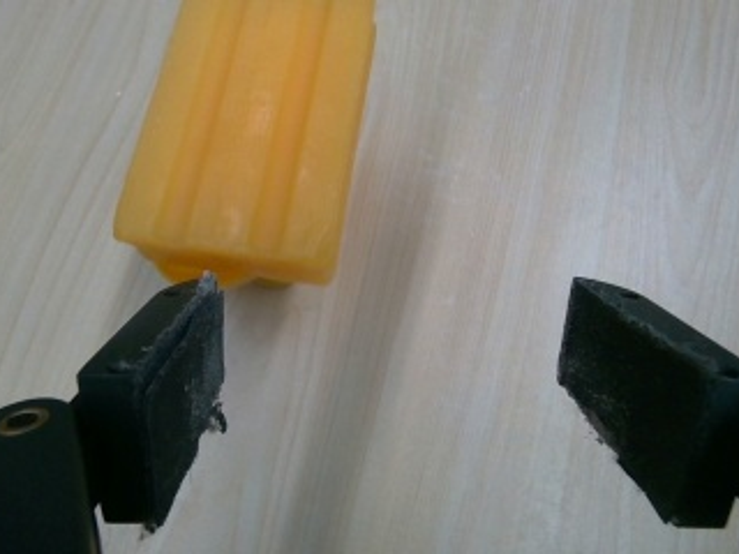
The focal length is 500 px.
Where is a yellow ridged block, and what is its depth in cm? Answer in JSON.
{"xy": [232, 208], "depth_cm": 15.7}
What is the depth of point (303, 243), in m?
0.152
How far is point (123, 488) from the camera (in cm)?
6.9
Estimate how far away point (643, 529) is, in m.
0.199
